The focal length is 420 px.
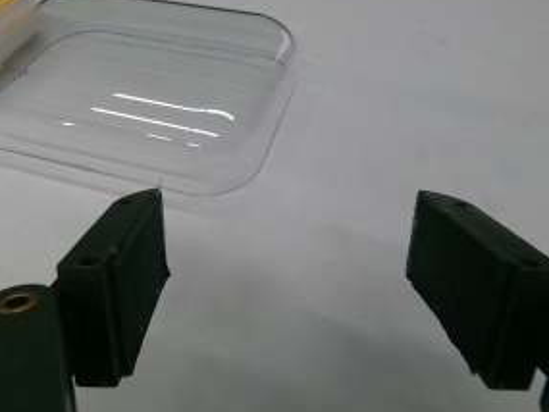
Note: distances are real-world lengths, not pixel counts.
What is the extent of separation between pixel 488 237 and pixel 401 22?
0.195 meters

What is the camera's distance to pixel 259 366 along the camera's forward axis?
4.50 inches

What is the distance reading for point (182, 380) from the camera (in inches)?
4.38

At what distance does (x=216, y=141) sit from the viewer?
169 millimetres

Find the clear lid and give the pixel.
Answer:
(133,97)

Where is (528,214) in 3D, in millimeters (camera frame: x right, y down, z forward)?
(89, 3, 152)

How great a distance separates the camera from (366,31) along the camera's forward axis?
228 millimetres

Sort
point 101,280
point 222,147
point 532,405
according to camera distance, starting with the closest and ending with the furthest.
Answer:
point 101,280
point 532,405
point 222,147

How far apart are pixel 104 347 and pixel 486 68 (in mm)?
214

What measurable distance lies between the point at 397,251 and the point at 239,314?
0.056m

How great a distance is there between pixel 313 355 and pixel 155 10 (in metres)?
0.205

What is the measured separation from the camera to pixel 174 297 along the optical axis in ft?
0.413

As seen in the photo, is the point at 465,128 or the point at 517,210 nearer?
the point at 517,210

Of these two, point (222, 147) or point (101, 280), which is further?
point (222, 147)

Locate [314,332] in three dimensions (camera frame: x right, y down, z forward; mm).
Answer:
(11, 36, 121)

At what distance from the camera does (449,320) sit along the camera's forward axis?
8.5 cm

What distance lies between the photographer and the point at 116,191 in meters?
0.151

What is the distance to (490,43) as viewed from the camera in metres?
0.225
